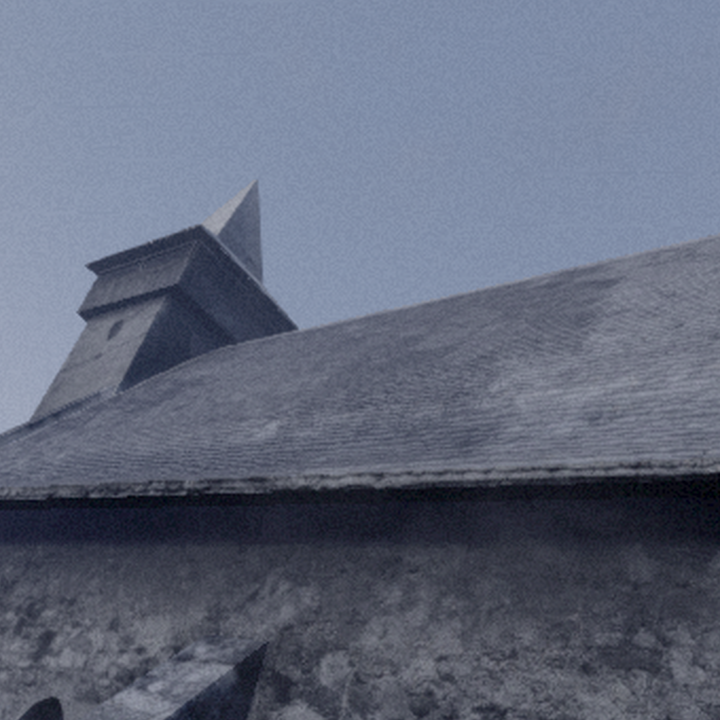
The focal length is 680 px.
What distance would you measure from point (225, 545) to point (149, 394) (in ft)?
24.1

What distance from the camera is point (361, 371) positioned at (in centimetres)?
925

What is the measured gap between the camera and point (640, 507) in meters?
4.36

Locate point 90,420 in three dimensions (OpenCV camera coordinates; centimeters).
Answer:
(-489, 110, 1219)

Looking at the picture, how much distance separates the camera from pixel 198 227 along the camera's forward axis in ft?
52.5

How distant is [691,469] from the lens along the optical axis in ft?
12.8

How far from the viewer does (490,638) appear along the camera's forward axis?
14.5ft

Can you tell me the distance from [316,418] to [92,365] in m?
9.95

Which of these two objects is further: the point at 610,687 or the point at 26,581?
the point at 26,581

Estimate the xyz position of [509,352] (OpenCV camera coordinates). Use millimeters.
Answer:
(1701, -83, 7813)

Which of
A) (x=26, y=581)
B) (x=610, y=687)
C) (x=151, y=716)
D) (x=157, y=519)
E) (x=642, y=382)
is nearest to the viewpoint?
(x=610, y=687)

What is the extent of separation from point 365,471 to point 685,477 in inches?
87.8

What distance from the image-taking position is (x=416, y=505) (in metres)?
5.31

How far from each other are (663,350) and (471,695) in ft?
11.7

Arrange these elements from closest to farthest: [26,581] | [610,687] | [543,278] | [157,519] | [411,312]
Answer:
[610,687], [157,519], [26,581], [543,278], [411,312]

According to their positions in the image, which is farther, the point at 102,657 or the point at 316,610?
the point at 102,657

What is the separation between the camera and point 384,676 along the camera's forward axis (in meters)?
4.65

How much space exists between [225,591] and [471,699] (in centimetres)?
244

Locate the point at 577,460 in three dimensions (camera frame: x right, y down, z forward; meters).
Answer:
(1.38, 0.64, 4.41)

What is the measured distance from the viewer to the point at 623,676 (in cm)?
389

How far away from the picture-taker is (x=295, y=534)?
5809mm

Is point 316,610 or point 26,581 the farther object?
point 26,581

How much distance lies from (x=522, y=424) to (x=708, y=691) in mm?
2328
